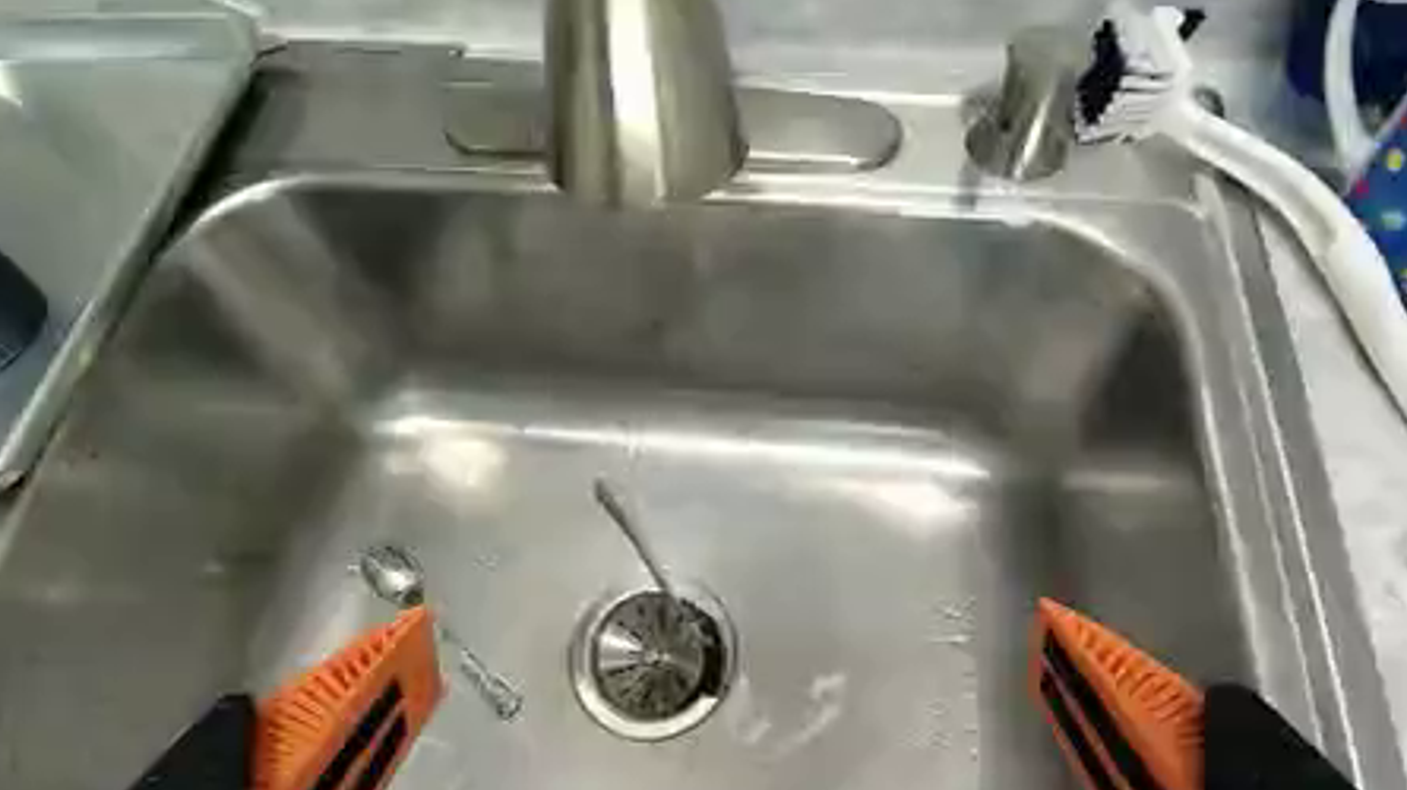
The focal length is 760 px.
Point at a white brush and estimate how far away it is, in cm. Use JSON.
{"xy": [1136, 80], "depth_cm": 37.9}
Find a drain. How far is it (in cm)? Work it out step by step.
Location: (652, 655)
Edge pixels: (573, 665), (731, 665)
Apparent span = 731 - 573 = 158 px
Real span ≈ 10.8 cm
Distance from the camera = focal length × real span / apparent span = 760 × 10.8 / 158 = 51.9 cm
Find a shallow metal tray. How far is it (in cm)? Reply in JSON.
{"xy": [61, 134], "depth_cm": 45.2}
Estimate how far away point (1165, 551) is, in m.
0.361
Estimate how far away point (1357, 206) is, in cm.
35.4
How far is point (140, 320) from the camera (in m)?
0.390
